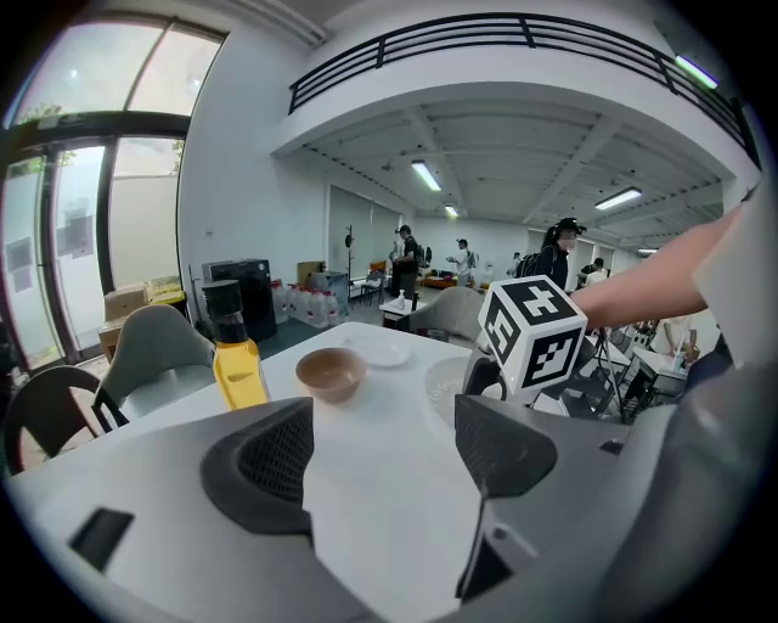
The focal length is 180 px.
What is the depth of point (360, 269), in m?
4.963
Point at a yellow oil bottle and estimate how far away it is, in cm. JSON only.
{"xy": [236, 361], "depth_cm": 13.9}
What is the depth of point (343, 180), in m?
3.533
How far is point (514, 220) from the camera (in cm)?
495.7
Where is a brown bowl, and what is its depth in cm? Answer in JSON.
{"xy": [331, 372], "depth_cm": 35.7}
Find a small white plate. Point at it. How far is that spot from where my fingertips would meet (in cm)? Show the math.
Where the fingertips would meet: at (400, 394), depth ≈ 11.0 cm
Small white plate: at (379, 353), depth ≈ 47.2 cm
Ahead = object depth − fingertip depth = 47.2 − 11.0 = 36.2 cm
Right of the fingertips ≈ -2.9 cm
Down from the fingertips ≈ 6.0 cm
Total distance = √(ahead² + right² + down²) = √(36.2² + (-2.9)² + 6.0²) = 36.8 cm
